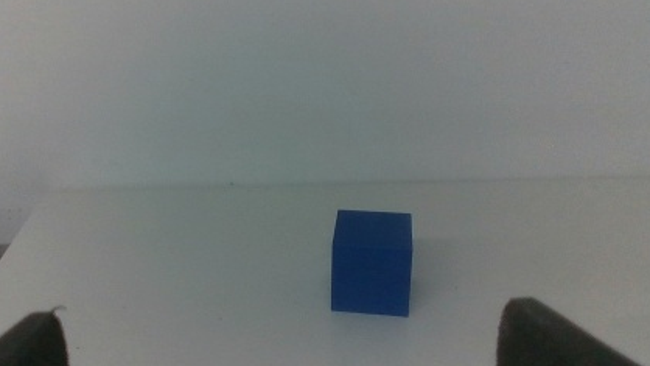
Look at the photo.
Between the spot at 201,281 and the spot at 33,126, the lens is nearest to the spot at 201,281.
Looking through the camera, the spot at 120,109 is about 60.5 cm away.
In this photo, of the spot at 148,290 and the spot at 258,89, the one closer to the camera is the spot at 148,290.
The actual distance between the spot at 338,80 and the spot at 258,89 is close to 6.9 cm.
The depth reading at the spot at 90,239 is 55.7 cm.
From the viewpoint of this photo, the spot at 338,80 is 60.5 cm away.
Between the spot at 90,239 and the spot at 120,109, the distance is 12.0 cm.
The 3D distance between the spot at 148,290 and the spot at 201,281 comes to 3.8 cm.
